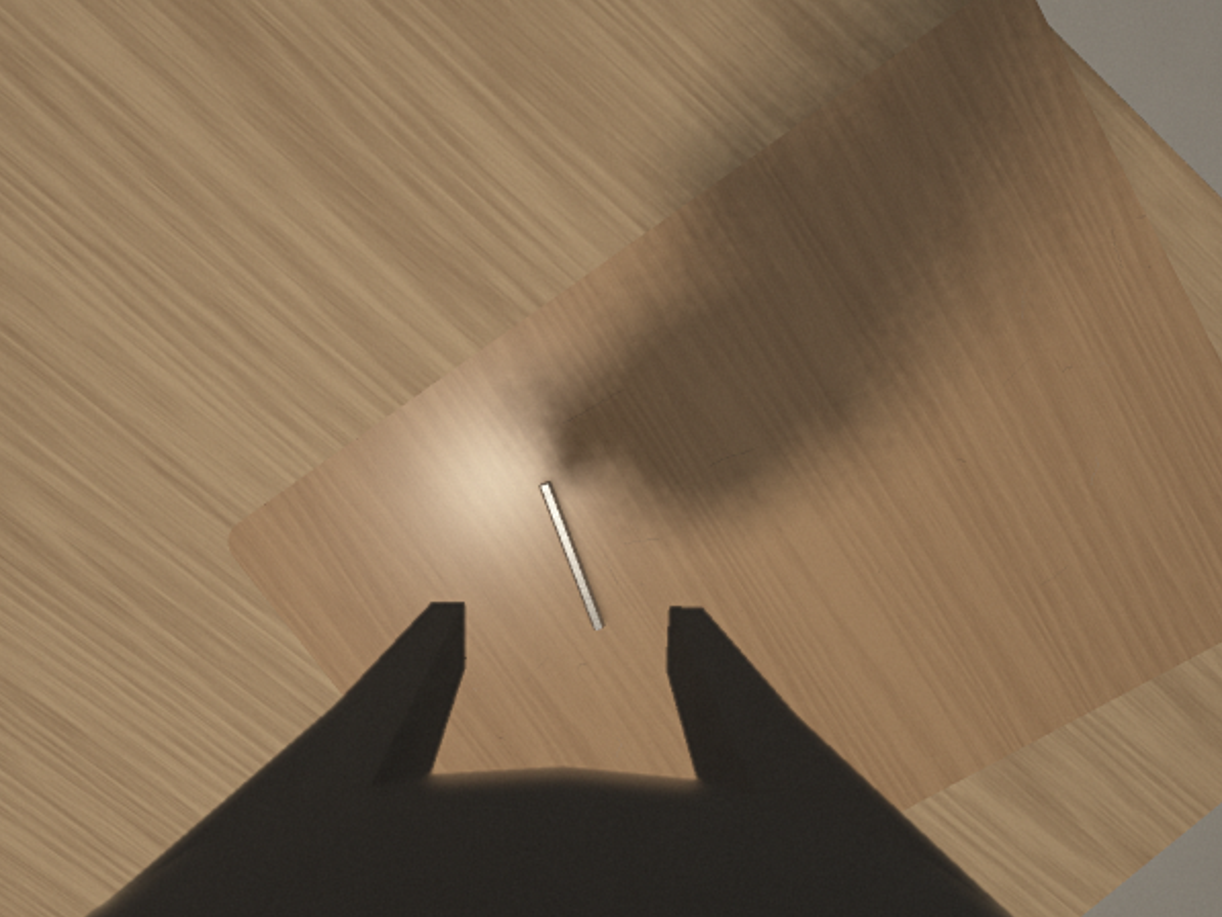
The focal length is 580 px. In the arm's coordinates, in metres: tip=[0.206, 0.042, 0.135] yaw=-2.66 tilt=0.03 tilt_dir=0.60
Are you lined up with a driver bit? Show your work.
Driver bit: pixel (572, 555)
Where the gripper would land: (577, 516)
Gap right in the picture ≈ -0.002 m
Gap up in the picture ≈ -0.015 m
Picture right, in the arm's axes = (cos(yaw), sin(yaw)) = (cos(-2.66), sin(-2.66)) = (-0.886, -0.463)
Picture up, in the arm's axes = (-sin(yaw), cos(yaw)) = (0.463, -0.886)
Move = gap right × picture right + gap up × picture up = -0.002 × (-0.886, -0.463) + (-0.015) × (0.463, -0.886) = (-0.005, 0.014) m
Goal = tip + move = (0.206, 0.042) + (-0.005, 0.014) = (0.201, 0.056) m
Length of the move = √((-0.005)² + 0.014²) = 0.015 m
Lined up (within 0.02 m)? 0.015 < 0.02, so yes
